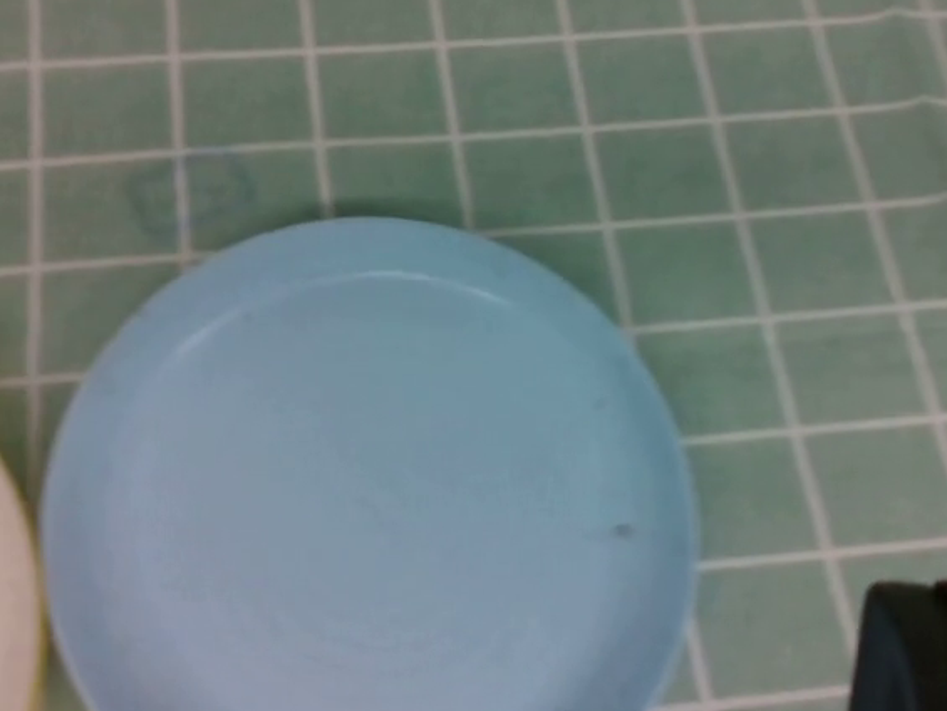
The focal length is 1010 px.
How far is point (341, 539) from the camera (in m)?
0.321
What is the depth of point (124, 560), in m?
0.308
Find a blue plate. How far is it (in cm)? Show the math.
Position in the image: (361, 502)
Opposite edges: (44, 491), (691, 491)
Apparent size = 691 - 44 = 647 px
True size ≈ 19.7 cm
Depth = focal length * true size / apparent size = 1010 * 19.7 / 647 = 30.8 cm
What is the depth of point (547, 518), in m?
0.327
